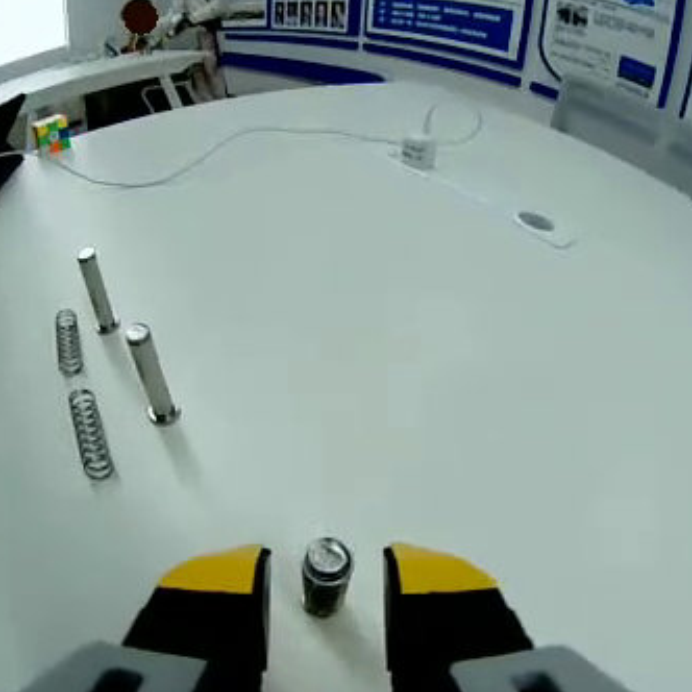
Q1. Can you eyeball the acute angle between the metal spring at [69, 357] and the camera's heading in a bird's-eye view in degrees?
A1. 28°

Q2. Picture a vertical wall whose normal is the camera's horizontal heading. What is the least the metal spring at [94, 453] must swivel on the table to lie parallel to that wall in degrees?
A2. 57°

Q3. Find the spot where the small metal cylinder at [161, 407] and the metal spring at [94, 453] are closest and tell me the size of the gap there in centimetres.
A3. 2.5 cm

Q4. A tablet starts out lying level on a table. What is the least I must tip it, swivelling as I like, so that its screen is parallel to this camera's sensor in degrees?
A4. 47°

